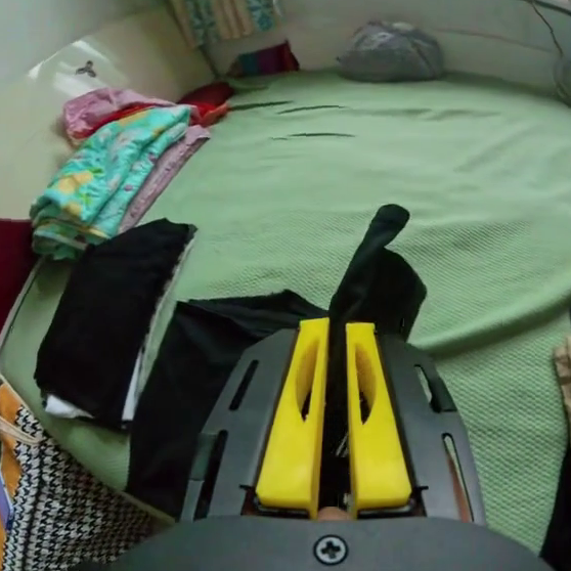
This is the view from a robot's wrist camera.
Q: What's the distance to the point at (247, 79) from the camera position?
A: About 55.9 inches
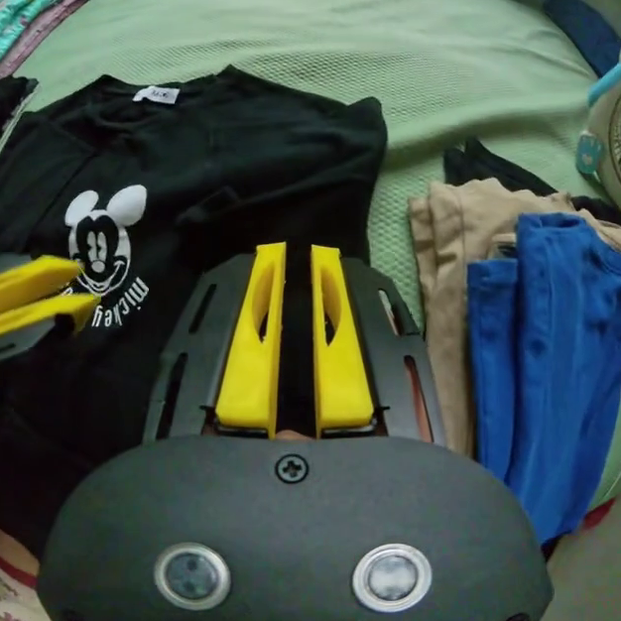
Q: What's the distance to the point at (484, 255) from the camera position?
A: About 7.8 inches
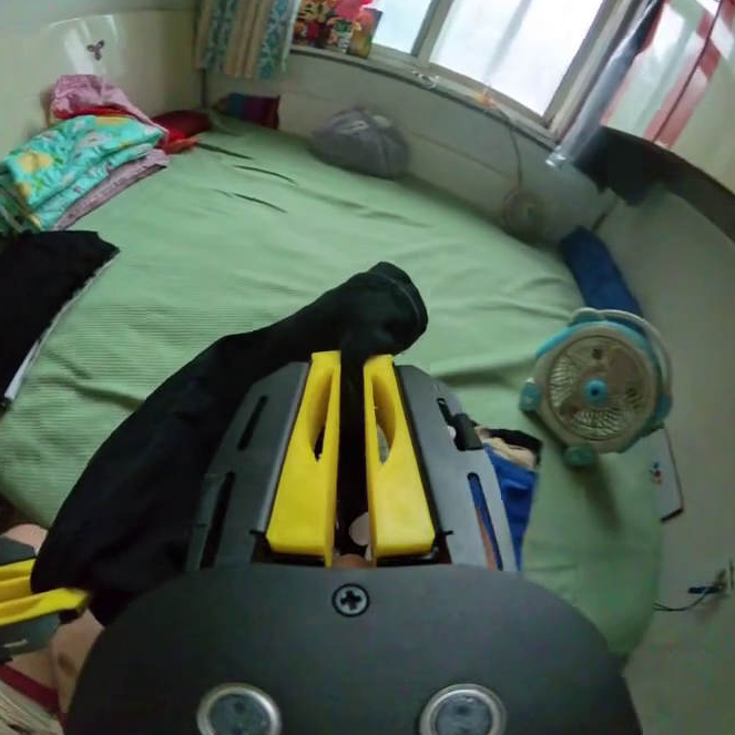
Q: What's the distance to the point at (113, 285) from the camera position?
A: About 21.5 inches
